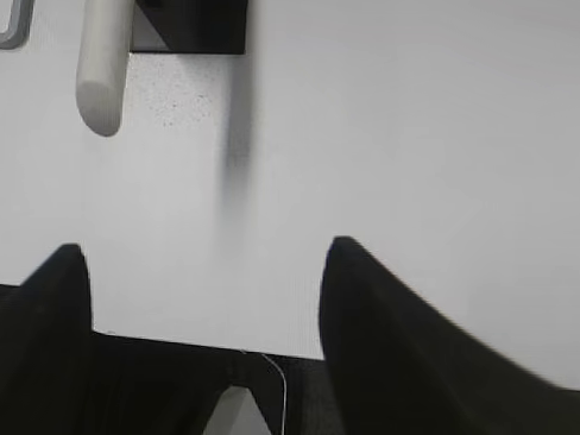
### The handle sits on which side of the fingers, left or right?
left

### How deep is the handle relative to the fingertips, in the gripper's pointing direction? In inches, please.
about 5.5 inches

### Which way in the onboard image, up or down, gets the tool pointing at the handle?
up

